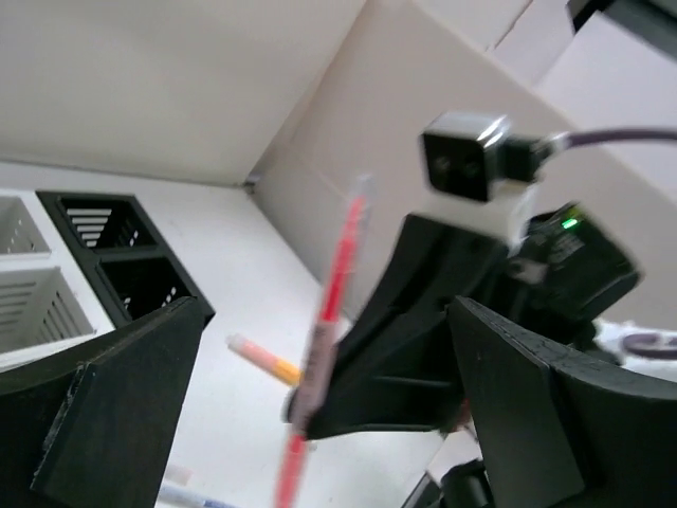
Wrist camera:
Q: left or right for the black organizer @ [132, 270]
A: Hmm, left.
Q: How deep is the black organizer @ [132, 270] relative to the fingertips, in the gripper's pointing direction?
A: 184 millimeters or so.
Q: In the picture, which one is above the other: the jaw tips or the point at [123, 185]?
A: In the picture, the point at [123, 185] is above the jaw tips.
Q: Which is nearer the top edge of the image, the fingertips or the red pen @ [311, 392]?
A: The fingertips are closer to the top edge than the red pen @ [311, 392].
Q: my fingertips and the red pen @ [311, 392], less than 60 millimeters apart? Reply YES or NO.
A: YES
